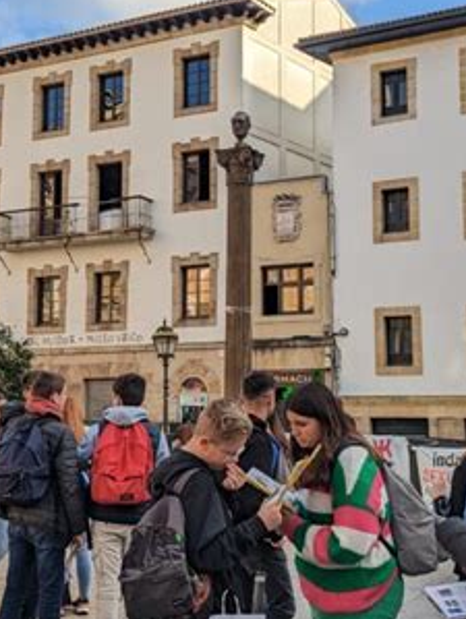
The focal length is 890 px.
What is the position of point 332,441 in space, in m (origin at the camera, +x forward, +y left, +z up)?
(3.62, -0.40, -0.54)

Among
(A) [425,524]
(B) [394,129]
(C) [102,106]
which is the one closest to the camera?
(A) [425,524]

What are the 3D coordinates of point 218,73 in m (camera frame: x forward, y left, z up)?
(27.35, 0.45, 7.32)

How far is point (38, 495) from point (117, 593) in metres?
0.95

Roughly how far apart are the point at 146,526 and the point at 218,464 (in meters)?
0.38

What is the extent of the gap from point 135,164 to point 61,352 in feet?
21.4

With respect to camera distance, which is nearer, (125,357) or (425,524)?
(425,524)

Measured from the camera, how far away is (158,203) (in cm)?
2783

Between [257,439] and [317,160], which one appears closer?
[257,439]

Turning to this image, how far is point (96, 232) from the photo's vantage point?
92.6 feet

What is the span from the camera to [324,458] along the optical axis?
11.8 ft

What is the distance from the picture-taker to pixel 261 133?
27.7 metres

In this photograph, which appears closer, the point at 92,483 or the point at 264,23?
the point at 92,483

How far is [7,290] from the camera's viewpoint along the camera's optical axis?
98.7 feet

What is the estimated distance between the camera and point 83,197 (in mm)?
29136

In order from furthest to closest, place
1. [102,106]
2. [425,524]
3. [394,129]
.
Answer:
1. [102,106]
2. [394,129]
3. [425,524]

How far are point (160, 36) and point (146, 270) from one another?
7.59m

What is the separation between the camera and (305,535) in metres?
3.58

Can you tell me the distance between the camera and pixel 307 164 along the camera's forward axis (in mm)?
29899

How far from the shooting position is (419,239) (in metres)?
24.1

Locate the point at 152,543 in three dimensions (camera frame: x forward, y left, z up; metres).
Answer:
(3.34, 0.30, -0.87)

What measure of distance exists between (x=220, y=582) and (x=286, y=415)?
2.41ft

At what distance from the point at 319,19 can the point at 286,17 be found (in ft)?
6.15
